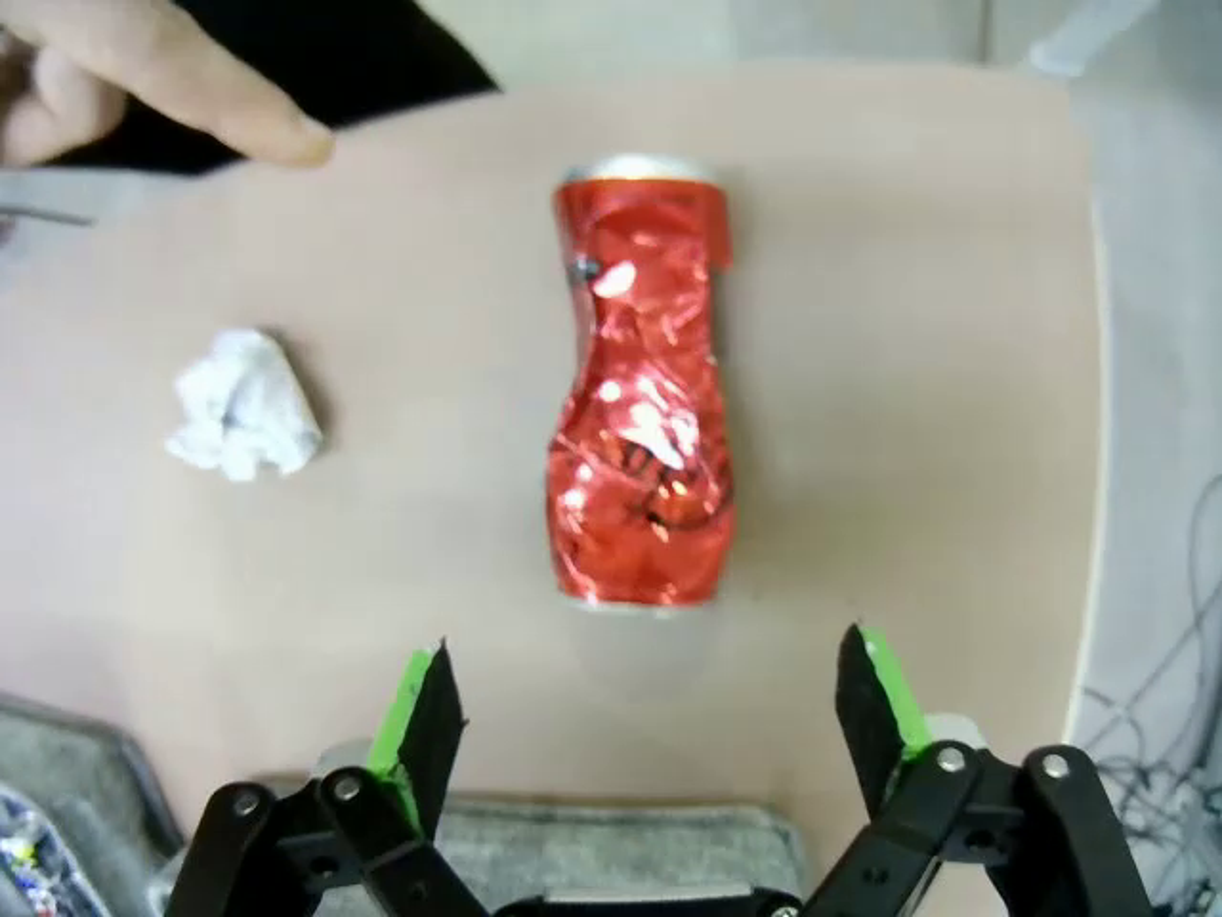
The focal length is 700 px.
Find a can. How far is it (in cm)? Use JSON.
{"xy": [644, 390], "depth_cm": 18.8}
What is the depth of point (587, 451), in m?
0.19
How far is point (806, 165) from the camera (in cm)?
20.3
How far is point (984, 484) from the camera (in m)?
0.21
